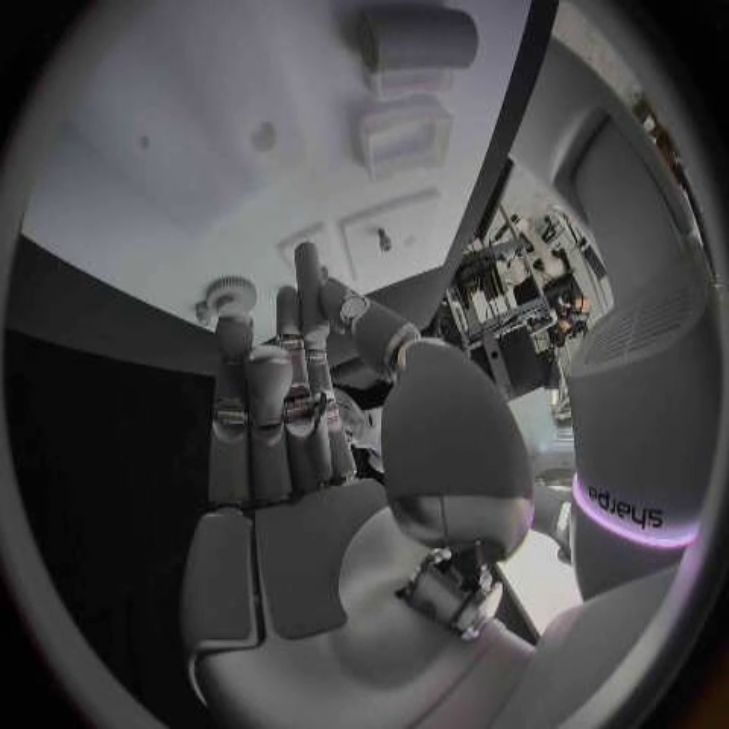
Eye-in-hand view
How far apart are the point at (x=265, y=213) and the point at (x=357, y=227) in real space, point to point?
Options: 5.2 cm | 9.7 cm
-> 9.7 cm
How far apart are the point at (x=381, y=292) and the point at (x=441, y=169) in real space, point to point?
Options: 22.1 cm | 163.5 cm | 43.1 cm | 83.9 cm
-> 22.1 cm
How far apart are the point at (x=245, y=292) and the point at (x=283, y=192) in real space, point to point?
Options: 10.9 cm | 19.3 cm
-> 10.9 cm
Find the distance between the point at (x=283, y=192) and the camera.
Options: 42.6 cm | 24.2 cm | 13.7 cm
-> 13.7 cm
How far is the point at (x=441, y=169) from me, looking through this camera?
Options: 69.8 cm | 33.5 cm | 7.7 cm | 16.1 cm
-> 16.1 cm
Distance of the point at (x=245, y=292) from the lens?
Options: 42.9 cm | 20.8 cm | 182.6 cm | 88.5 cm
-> 20.8 cm
